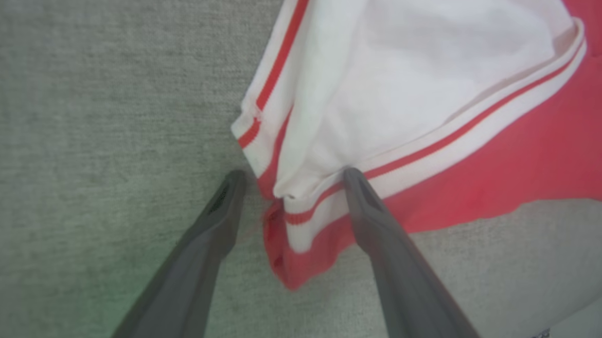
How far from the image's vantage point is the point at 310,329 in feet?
0.381

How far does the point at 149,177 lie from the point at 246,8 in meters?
0.069

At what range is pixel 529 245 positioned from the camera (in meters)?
0.152

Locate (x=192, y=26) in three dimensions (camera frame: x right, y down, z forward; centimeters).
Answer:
(-3.8, -4.9, 8.6)

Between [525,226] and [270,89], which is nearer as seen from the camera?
[270,89]

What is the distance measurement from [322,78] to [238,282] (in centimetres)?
8.5

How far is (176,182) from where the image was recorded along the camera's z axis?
3.55 inches

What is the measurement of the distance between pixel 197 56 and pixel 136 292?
87 millimetres

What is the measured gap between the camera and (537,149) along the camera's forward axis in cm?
13.5

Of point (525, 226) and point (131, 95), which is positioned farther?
point (525, 226)

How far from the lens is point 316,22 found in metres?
0.088

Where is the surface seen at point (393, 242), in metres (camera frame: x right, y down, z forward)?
(0.026, 0.021, 0.071)

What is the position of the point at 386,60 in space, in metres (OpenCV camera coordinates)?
(0.036, -0.045, 0.103)

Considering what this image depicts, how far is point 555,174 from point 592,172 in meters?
0.037

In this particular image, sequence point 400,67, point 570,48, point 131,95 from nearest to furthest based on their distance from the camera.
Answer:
point 131,95, point 400,67, point 570,48

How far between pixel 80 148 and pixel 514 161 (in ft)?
0.639

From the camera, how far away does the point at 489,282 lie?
0.484 feet

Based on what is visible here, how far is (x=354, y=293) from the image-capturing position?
12.0 centimetres

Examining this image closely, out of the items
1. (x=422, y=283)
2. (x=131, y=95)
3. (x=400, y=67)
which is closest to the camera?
(x=422, y=283)

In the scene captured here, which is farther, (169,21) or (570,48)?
(570,48)

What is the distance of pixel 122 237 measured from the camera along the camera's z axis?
0.289ft

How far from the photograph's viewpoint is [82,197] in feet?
0.274

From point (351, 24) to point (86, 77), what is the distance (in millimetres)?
91
